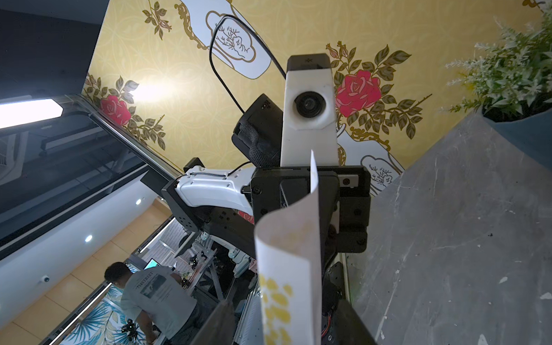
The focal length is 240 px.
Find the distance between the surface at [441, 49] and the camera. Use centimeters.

about 57.3 centimeters

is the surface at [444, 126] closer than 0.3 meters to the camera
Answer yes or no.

no

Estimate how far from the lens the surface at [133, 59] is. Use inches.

about 26.0 inches

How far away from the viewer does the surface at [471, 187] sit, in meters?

about 0.419 meters

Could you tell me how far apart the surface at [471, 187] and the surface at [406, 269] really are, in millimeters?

about 180 millimeters

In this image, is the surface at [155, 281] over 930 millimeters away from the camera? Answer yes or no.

yes

